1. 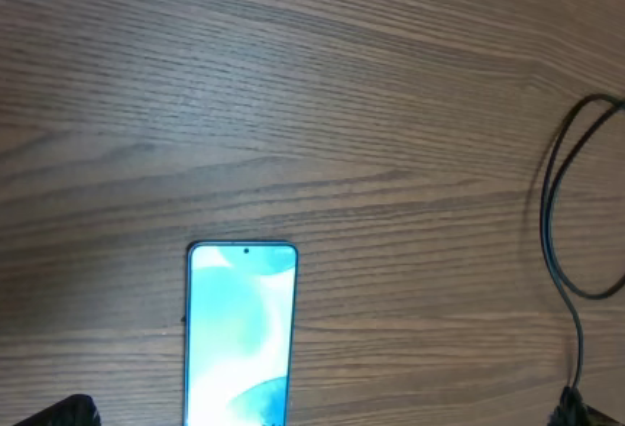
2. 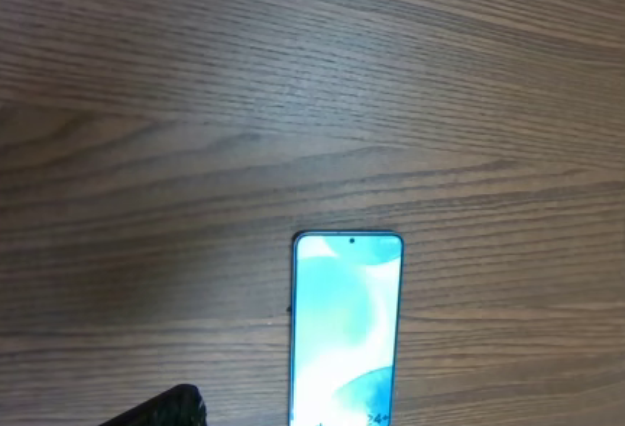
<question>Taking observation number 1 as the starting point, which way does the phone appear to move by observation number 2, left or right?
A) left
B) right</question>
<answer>B)</answer>
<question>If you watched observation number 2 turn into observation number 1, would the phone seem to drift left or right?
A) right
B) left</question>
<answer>B)</answer>
